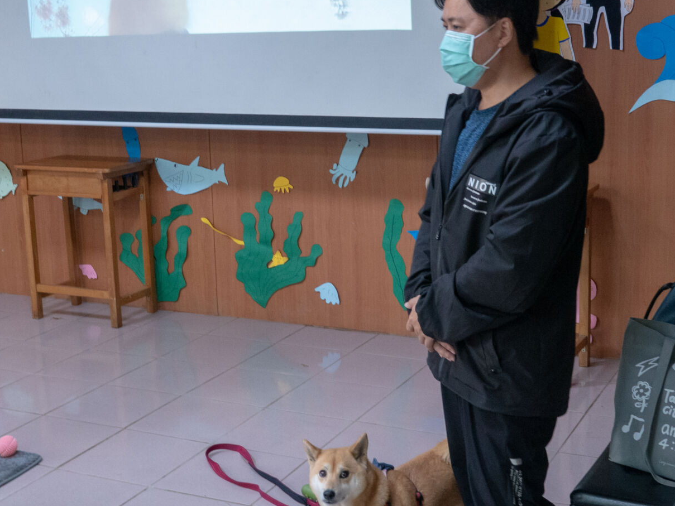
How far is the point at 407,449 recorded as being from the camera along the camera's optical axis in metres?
3.23

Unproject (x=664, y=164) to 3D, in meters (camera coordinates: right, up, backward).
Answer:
(1.28, 0.35, -3.70)

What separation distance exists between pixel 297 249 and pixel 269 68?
2.92 feet

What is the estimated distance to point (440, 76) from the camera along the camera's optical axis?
3782 mm

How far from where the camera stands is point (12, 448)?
325cm

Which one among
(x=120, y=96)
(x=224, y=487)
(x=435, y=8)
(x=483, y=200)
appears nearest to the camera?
(x=483, y=200)

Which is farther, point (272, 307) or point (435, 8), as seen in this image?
point (272, 307)

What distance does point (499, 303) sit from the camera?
1846mm

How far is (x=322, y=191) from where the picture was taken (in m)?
4.38

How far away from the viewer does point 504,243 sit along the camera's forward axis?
5.94 ft

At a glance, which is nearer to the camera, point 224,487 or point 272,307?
point 224,487

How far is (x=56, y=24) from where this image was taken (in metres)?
4.59

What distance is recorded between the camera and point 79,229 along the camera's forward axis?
199 inches

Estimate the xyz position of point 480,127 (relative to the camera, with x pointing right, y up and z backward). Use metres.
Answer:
(0.30, 0.27, -2.00)

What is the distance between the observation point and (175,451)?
329 centimetres

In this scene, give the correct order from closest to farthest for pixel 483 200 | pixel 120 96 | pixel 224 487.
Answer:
pixel 483 200, pixel 224 487, pixel 120 96

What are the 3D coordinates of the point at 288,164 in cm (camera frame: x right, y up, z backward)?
(-23, 41, -443)

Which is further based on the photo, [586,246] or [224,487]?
[586,246]

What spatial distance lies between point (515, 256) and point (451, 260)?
0.21 m

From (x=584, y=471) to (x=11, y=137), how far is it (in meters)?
3.54

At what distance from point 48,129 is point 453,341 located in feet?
11.8

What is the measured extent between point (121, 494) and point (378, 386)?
3.84ft

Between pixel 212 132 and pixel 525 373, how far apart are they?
2956 millimetres
